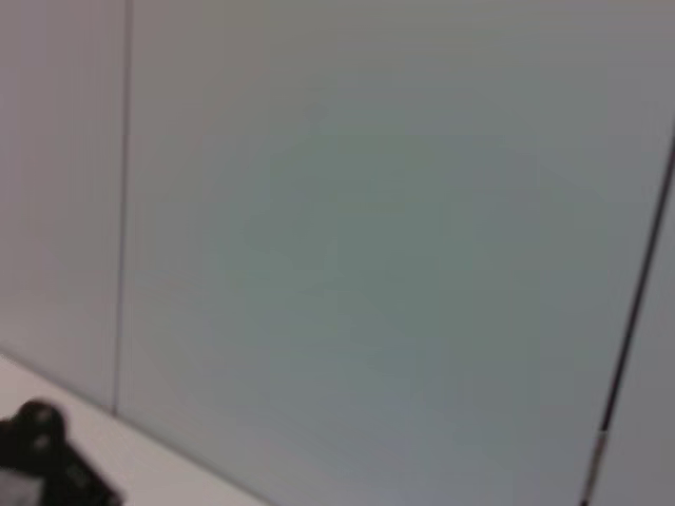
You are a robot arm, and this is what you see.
can see the pale panelled wall	Yes
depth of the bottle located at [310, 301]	Not in this picture
